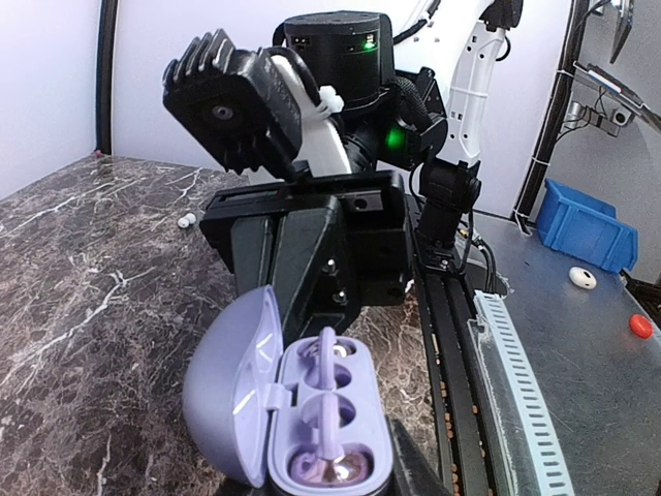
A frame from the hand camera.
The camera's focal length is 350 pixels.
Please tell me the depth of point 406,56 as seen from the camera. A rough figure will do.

26cm.

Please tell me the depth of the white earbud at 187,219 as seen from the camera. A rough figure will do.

48cm.

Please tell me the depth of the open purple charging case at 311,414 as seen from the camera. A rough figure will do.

8cm.

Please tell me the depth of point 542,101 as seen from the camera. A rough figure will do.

60cm.

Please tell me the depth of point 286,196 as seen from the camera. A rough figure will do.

16cm.

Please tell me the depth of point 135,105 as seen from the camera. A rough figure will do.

72cm.

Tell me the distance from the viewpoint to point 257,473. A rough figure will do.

6cm.

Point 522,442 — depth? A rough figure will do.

24cm.

